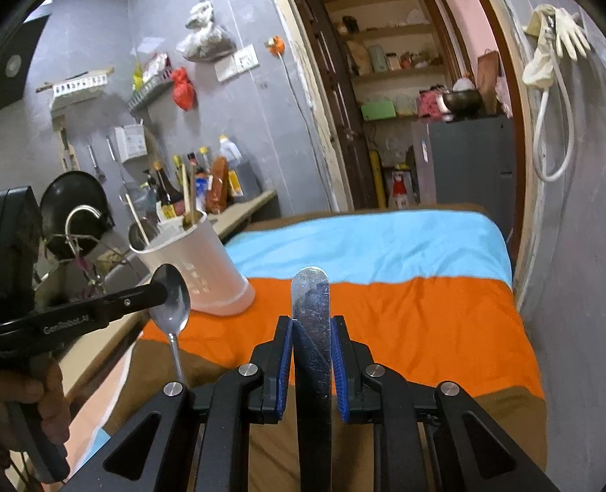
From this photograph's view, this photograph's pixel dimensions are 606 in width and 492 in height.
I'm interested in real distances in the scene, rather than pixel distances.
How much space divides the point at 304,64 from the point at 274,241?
617 millimetres

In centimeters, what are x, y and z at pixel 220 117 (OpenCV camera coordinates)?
(-31.5, -49.3, 81.1)

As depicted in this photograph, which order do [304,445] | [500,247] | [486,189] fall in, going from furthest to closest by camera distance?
[486,189] → [500,247] → [304,445]

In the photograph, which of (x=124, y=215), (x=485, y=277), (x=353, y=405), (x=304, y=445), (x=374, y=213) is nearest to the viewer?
(x=353, y=405)

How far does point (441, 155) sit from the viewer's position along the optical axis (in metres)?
0.920

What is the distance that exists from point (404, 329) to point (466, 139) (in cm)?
104.1

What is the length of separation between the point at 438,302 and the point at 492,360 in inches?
3.71

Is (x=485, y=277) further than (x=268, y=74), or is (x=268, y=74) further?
(x=268, y=74)

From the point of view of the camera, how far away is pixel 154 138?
914 mm

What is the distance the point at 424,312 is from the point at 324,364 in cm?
17.7

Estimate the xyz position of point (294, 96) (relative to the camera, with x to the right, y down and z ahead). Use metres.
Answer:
(-0.029, -0.486, 0.700)

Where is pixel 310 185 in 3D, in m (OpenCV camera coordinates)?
(0.027, -0.213, 0.849)

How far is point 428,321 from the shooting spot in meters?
0.219

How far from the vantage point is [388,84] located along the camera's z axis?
1597 mm

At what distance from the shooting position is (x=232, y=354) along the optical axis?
249 millimetres

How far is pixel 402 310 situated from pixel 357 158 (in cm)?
141.1

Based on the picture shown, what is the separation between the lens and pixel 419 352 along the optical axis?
0.192m

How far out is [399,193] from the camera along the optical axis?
1.620m

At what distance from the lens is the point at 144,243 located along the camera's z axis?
0.346 metres

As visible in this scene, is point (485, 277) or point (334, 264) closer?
point (485, 277)

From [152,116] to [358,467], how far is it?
1335 millimetres

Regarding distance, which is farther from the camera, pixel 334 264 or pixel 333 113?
pixel 333 113

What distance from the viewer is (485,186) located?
91.1 centimetres
